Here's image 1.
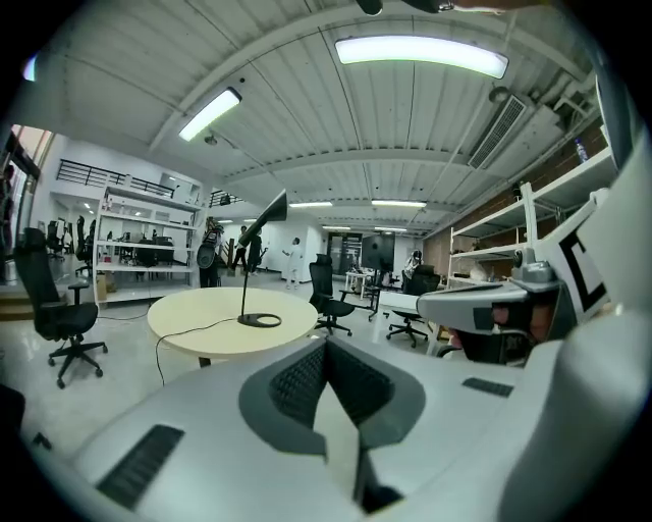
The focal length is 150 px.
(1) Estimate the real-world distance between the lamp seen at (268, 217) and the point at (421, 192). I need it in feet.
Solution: About 12.9 ft apart.
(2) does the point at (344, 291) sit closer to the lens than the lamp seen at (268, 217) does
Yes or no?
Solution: no
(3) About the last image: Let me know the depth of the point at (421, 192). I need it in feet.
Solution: 10.6 ft or so.
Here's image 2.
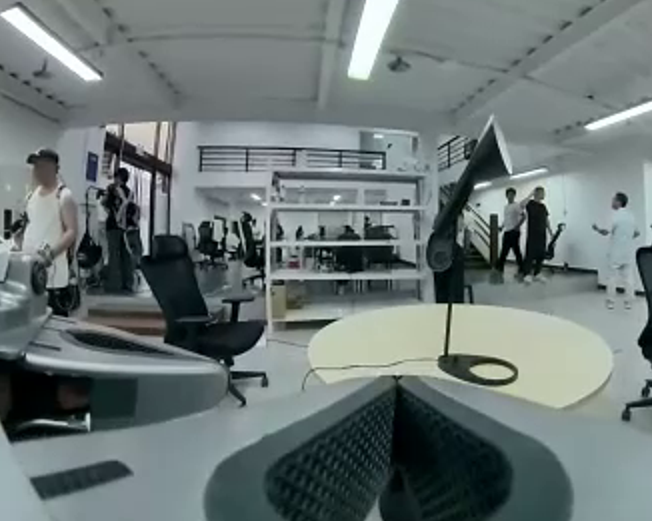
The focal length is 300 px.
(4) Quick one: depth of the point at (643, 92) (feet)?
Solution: It's roughly 7.0 ft from the lens.
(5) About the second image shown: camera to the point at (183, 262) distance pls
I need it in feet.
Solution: Somewhere near 7.5 ft.
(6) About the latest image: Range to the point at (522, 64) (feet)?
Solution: The point at (522, 64) sits about 7.4 ft away.
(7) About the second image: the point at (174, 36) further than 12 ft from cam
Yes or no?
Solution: no
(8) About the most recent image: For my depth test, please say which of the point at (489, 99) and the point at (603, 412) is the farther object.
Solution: The point at (489, 99) sits farther back.
